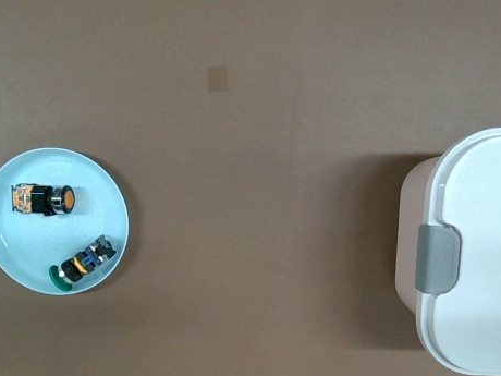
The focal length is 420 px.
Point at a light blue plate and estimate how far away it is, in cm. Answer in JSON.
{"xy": [25, 243], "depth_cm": 54.2}
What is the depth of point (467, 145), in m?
0.372
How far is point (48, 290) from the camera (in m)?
0.537
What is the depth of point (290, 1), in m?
0.498
